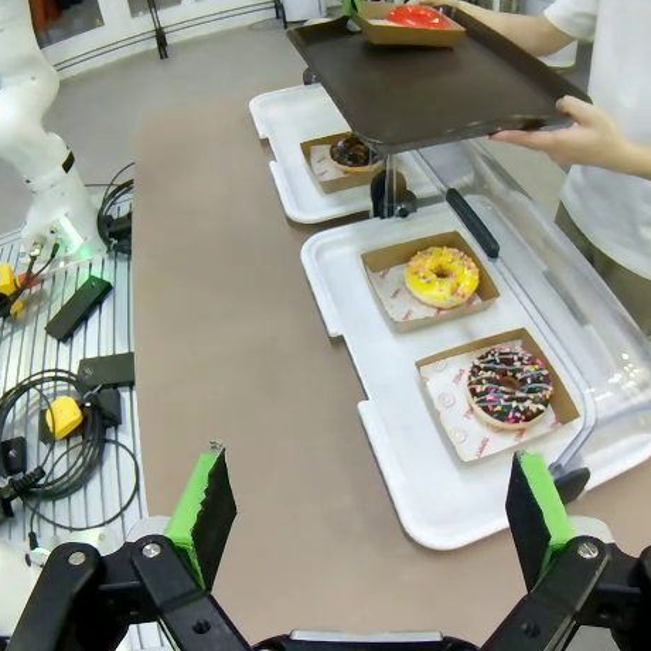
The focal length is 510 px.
Would the yellow donut be too wide to fit between fingers spread 160 mm apart?

no

What displacement of the dark serving tray seen at (406, 98), in camera-frame left/right, up/down and forward/back, would make it coincide with the yellow donut seen at (440, 275)? (Unit: mm)

50 right, 205 down, 85 forward

For the dark serving tray seen at (406, 98) to reach the brown paper box seen at (378, 261), which vertical direction in the image does it need to move?

down

Should the white tray seen at (447, 498) go down or up in the frame in order to reach the brown paper box seen at (378, 261)?

up

To get the white tray seen at (447, 498) to the horizontal middle of the wrist-camera image, which way does it need to be moved sideways?

left

